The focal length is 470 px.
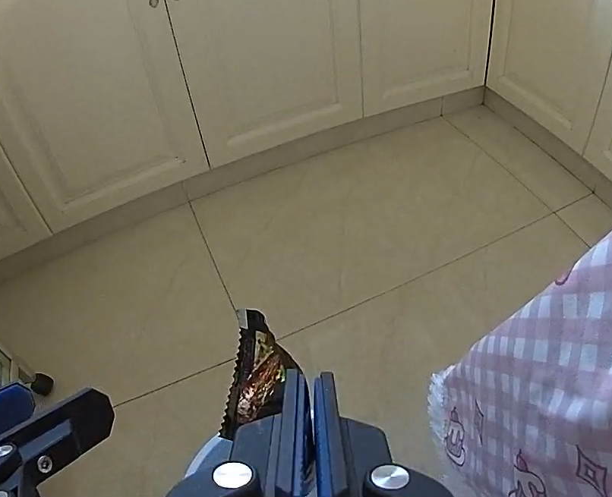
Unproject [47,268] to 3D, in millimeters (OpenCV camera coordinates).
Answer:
(-665, 45, 1080)

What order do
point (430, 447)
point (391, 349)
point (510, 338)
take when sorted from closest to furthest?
point (510, 338)
point (430, 447)
point (391, 349)

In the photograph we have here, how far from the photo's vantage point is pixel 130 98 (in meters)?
0.919

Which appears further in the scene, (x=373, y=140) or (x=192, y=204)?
(x=373, y=140)

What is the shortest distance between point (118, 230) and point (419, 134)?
86.1cm

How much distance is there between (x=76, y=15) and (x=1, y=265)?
66.5 cm

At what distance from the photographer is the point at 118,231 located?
113.7 centimetres

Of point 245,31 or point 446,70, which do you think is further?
point 446,70

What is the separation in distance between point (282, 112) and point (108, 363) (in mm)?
702

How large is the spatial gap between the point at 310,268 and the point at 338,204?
0.667ft

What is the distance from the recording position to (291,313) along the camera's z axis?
0.926 m

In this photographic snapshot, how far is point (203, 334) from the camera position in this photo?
913mm

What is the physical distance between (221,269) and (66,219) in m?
0.417

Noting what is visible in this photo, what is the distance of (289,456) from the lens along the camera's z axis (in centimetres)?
8.7

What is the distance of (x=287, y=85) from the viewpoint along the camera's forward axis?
1060 mm

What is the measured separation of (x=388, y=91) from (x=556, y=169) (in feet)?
1.672

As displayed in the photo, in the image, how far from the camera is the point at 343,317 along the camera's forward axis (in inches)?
35.88

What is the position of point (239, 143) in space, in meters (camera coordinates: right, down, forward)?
(-0.162, -0.257, 1.124)

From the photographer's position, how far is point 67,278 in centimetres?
104.7

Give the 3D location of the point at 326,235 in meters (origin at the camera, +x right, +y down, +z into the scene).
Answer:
(0.047, -0.029, 1.061)

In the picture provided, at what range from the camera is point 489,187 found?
112.5 cm

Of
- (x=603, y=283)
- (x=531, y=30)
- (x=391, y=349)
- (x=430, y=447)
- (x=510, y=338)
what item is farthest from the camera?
(x=531, y=30)

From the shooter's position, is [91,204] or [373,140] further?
[373,140]
